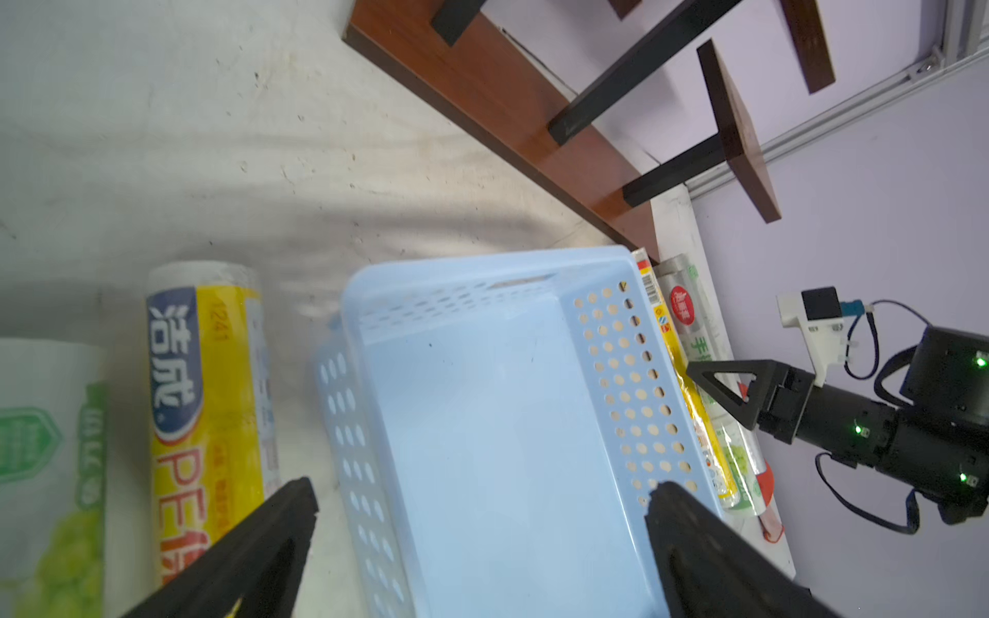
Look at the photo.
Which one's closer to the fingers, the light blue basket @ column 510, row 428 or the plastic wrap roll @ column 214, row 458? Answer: The plastic wrap roll
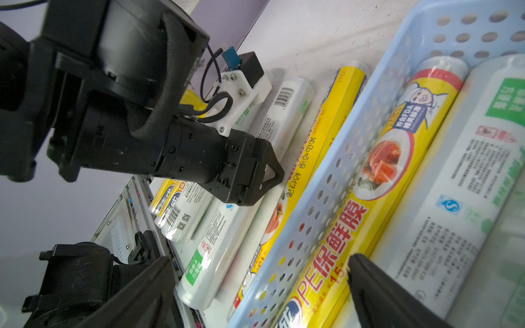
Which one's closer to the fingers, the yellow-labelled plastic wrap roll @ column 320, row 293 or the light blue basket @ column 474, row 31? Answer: The yellow-labelled plastic wrap roll
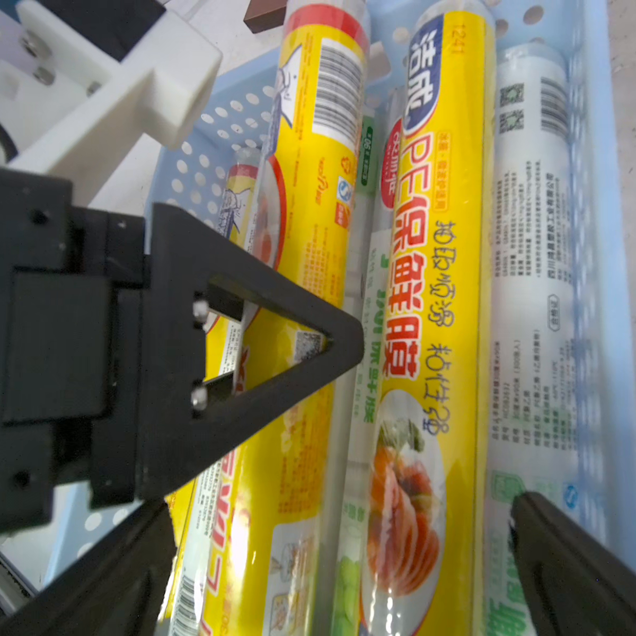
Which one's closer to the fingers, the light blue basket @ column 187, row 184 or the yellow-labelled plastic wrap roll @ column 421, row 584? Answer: The yellow-labelled plastic wrap roll
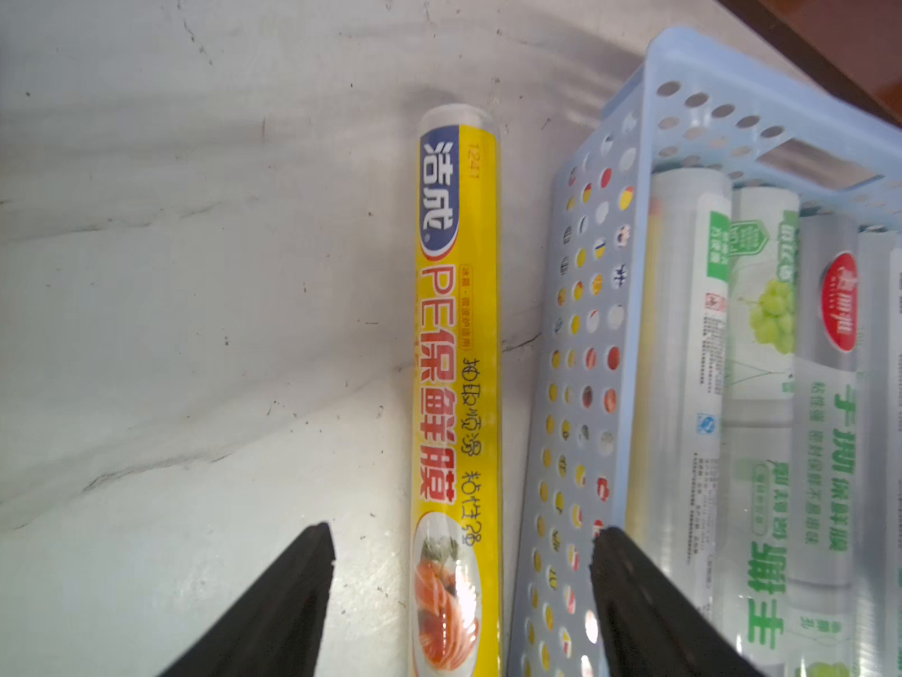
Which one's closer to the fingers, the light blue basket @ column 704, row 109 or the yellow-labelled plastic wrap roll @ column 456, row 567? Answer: The yellow-labelled plastic wrap roll
